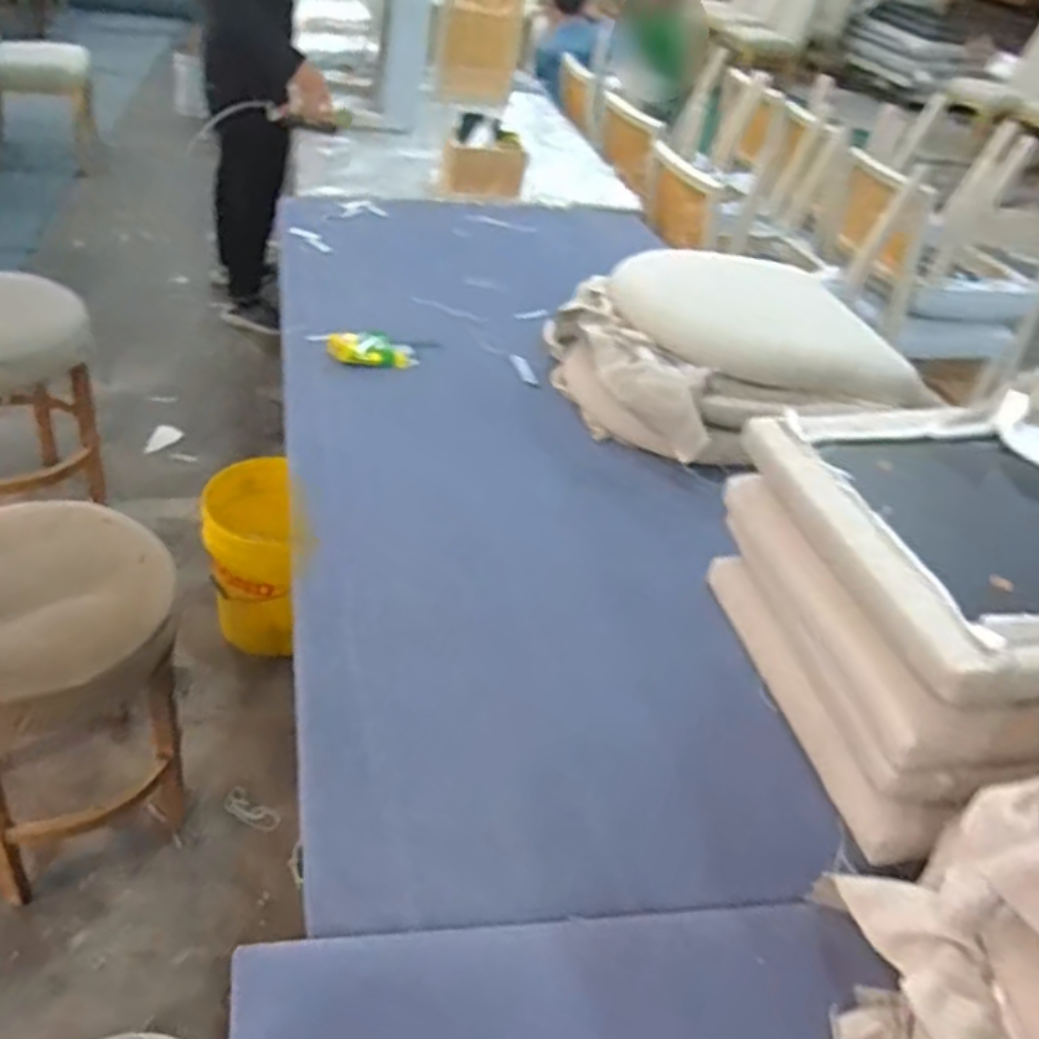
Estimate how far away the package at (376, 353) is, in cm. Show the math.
Edges: (325, 347), (413, 352)
Physical span ≈ 16.5 cm
Span in pixels = √((413 - 325)² + (352 - 347)²) = 88 px
Focal length ≈ 890 px
Distance = focal length × physical span / span in pixels = 890 × 16.5 / 88 = 166.9 cm
